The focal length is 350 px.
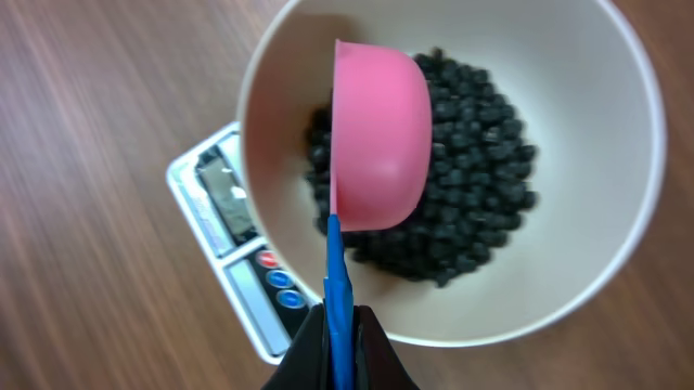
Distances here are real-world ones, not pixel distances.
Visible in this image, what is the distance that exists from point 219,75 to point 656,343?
346mm

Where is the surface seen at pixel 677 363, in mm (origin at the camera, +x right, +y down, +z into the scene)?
(213, 108, 223)

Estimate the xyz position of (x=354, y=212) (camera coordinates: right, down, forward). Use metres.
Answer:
(0.004, 0.007, 0.132)

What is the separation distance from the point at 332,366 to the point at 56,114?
11.87 inches

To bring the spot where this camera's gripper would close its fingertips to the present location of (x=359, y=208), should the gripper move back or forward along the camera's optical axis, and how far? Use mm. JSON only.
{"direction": "forward", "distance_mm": 37}

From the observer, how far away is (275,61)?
6.10 inches

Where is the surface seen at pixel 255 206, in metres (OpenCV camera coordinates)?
(-0.036, 0.005, 0.144)

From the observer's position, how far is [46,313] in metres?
0.253

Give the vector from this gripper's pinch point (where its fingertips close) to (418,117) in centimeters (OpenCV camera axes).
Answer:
(2.7, -6.3, 3.2)

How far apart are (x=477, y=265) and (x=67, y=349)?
0.286m

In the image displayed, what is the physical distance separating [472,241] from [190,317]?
0.195m

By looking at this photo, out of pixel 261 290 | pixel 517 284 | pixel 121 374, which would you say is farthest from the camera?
pixel 121 374

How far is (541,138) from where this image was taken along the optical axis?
0.606 feet

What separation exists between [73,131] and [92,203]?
2.22 inches

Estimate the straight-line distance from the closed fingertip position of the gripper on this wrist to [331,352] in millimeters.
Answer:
23

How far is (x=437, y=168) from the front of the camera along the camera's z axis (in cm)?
18.1

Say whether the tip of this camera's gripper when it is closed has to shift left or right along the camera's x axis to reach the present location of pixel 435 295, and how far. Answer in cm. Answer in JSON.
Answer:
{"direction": "right", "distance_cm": 4.5}

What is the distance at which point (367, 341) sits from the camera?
0.071 metres

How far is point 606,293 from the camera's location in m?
0.228

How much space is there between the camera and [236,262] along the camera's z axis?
0.228 metres

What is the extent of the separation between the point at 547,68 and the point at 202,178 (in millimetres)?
208

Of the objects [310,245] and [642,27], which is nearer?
[310,245]

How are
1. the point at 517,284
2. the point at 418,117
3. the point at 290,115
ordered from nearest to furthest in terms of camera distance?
the point at 418,117, the point at 517,284, the point at 290,115

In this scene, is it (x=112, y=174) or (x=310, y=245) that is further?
(x=112, y=174)

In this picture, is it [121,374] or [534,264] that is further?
[121,374]

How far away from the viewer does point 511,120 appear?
0.188 m

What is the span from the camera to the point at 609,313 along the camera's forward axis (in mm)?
228
